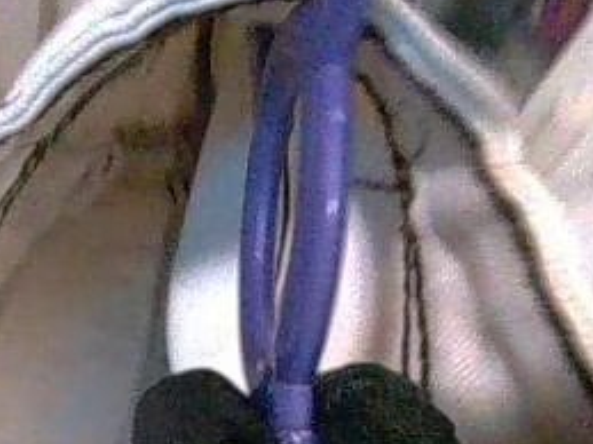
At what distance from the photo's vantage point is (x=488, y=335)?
4.12 inches

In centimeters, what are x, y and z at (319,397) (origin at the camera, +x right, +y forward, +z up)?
(0.2, 8.8, -1.7)

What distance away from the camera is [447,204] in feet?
0.34

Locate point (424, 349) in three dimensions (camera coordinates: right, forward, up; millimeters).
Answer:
(15, 110, -15)

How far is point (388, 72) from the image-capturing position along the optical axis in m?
0.09

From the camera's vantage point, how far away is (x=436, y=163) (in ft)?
0.33

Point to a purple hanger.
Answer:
[323,62]

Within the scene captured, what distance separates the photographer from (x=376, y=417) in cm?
8.3

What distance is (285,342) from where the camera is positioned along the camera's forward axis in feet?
0.30

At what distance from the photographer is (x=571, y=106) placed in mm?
511

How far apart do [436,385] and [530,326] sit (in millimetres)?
14

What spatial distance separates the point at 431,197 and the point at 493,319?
0.01 metres

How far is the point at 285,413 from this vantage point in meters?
0.09

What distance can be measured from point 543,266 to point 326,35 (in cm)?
3.3

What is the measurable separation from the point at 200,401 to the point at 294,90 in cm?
3.2
